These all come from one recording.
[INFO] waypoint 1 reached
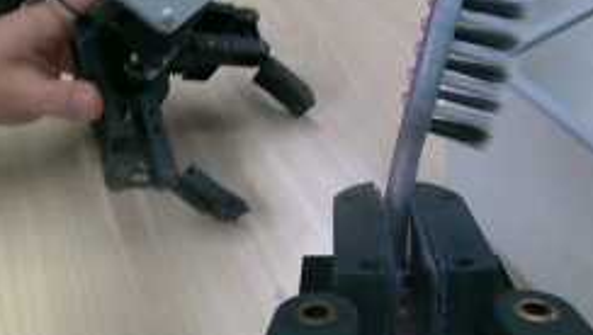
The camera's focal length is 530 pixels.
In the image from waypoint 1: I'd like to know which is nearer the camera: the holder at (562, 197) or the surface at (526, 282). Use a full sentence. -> Of the two, the holder at (562, 197) and the surface at (526, 282), the one nearest the camera is the holder at (562, 197).
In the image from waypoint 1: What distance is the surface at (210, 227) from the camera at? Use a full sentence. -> The range from the camera to the surface at (210, 227) is 306 mm.
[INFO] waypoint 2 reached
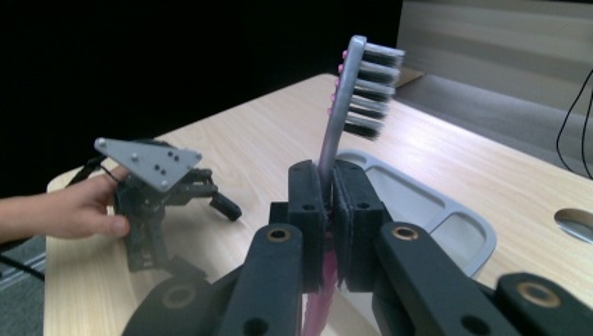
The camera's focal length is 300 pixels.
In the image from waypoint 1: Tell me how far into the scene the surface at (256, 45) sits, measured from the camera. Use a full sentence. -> In camera coordinates, the surface at (256, 45) has a depth of 328 mm.
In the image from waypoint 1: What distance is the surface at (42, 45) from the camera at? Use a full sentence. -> The range from the camera to the surface at (42, 45) is 290 mm.
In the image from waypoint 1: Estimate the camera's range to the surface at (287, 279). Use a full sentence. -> Along the camera's viewing axis, the surface at (287, 279) is 273 mm out.
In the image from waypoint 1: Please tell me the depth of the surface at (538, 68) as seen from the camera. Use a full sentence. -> The surface at (538, 68) is at a depth of 215 mm.
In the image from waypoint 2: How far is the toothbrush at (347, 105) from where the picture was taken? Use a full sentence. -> The range from the camera to the toothbrush at (347, 105) is 91 mm.
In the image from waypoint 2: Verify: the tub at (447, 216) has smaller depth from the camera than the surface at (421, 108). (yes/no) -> Yes
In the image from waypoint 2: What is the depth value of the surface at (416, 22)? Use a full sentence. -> The photo places the surface at (416, 22) at a depth of 1538 mm.
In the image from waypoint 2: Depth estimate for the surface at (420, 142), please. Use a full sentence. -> In camera coordinates, the surface at (420, 142) has a depth of 475 mm.
